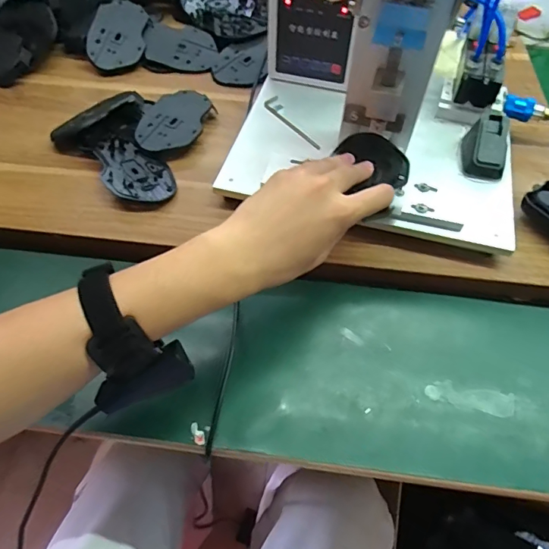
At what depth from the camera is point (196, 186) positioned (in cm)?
50.9

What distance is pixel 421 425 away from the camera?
384mm

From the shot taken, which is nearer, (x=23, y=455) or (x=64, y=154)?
(x=64, y=154)

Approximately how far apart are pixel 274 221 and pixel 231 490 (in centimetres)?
80.0

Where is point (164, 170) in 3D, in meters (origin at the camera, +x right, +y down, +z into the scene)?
(-0.124, -0.118, 0.512)

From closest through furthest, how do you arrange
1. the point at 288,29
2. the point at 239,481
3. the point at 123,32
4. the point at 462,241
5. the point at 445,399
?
the point at 445,399 < the point at 462,241 < the point at 288,29 < the point at 123,32 < the point at 239,481

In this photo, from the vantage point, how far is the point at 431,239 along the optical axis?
443 mm

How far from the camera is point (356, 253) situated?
44.1 centimetres

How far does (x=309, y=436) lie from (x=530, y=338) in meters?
0.228

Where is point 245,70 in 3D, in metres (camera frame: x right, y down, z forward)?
(-0.040, -0.281, 0.622)

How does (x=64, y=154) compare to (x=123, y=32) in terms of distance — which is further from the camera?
(x=123, y=32)

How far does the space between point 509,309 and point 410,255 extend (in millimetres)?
106

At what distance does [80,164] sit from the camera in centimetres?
51.2

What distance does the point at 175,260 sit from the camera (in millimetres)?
316

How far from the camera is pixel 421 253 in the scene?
445mm

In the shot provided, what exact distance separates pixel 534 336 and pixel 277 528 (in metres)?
0.327

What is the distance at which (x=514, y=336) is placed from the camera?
42.4 cm

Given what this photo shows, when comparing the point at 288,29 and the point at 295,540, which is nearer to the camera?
the point at 295,540

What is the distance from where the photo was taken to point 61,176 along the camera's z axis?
50.6 cm

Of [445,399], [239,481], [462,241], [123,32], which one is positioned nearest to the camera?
[445,399]

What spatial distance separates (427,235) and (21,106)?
533 mm

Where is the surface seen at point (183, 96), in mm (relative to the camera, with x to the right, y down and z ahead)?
(-113, -220, 560)

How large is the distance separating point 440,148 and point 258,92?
23.3 cm
